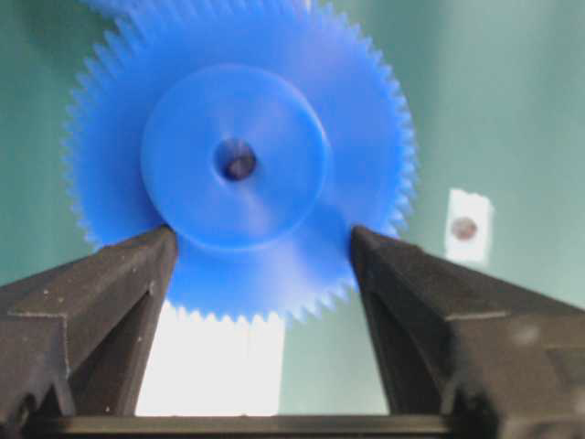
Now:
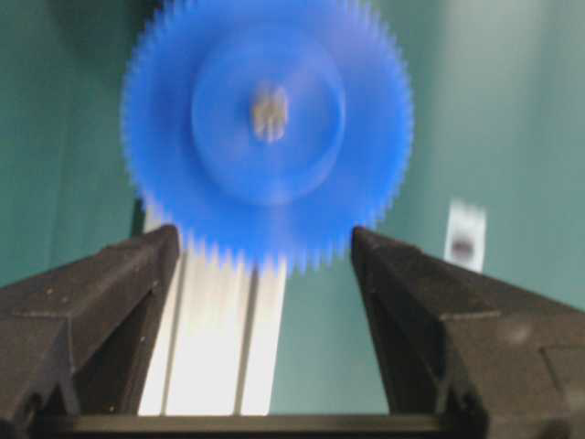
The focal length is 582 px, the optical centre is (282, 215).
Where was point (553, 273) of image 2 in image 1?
[560, 251]
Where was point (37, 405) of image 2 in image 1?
on the gripper
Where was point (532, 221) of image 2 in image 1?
[538, 200]
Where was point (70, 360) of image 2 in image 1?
on the gripper
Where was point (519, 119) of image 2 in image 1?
[525, 89]
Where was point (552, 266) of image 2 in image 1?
[559, 245]
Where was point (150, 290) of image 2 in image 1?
on the gripper
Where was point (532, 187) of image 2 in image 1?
[538, 164]
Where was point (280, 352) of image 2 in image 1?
[286, 351]
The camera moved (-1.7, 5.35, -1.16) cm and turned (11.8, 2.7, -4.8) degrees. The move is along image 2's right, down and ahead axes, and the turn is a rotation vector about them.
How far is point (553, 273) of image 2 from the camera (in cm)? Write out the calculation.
Match in image 1: (560, 251)
Lens distortion: small
Corrected for the turn = (560, 251) rotated by (-11.8, -2.7, 4.8) degrees = (528, 395)
Parallax in y = 395 − 273 = 122 px
Pixels from centre = 395 − 215 = 180 px
Depth = (focal length × move down − pixels from centre × move ahead) / parallax = (582 × 5.35 − 180 × (-1.16)) / 122 = (3113.7 − (-208.8)) / 122 = 3322.5 / 122 = 27.2 cm
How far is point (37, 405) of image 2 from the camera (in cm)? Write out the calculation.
Match in image 1: it moves with the camera, so can't triangulate
Depth ≈ 8.8 cm
